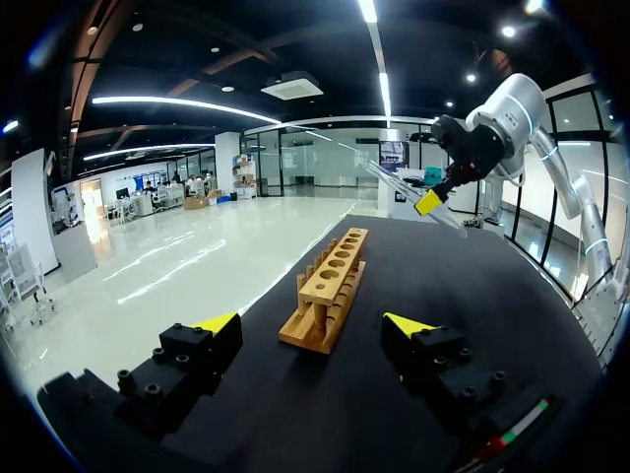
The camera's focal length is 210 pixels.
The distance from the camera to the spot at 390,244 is 58.4 centimetres.
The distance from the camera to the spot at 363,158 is 511.5 centimetres.
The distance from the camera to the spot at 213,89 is 268.8 centimetres.
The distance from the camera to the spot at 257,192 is 598.3 centimetres.
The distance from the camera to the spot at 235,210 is 511.5 centimetres.
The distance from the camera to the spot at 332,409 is 15.2 centimetres.
